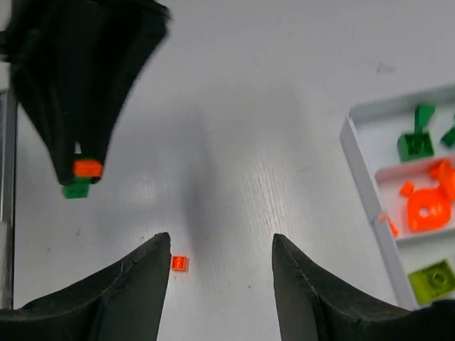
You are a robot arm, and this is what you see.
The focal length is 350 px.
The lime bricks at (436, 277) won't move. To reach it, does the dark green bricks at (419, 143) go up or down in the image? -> down
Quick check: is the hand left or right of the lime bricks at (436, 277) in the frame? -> left
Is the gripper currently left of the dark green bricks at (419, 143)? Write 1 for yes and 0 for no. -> 1
